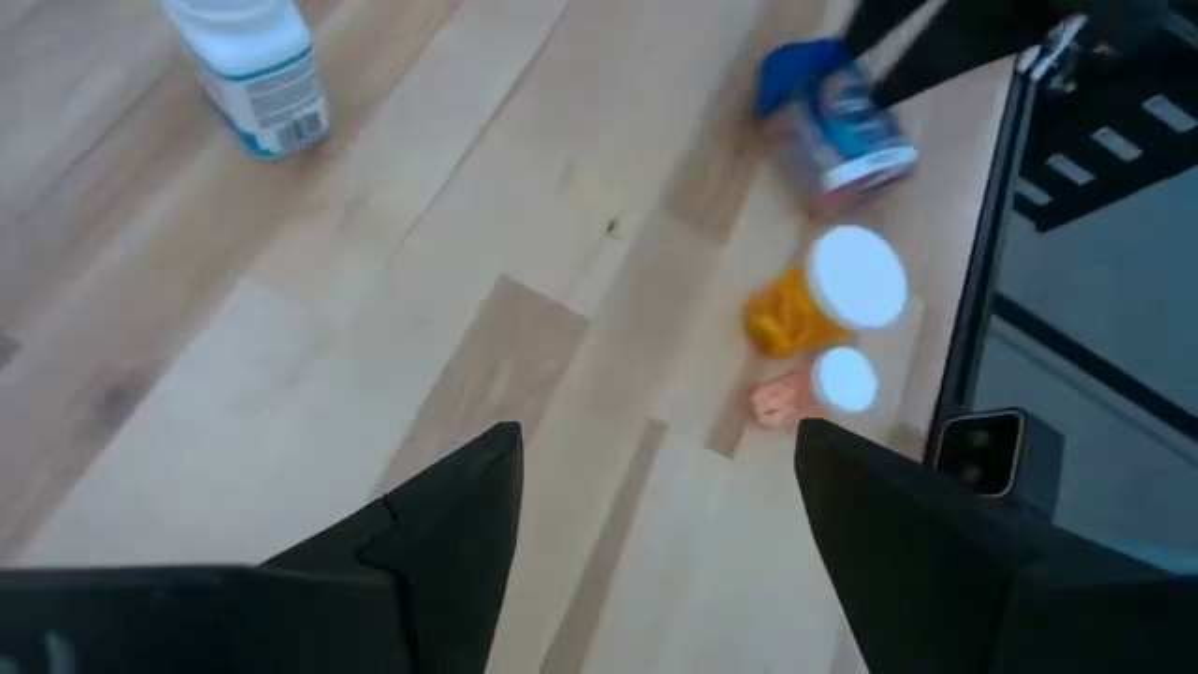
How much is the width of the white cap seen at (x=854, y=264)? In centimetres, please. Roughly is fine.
Somewhere near 4 centimetres.
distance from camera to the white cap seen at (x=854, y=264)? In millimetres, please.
Around 248 millimetres.
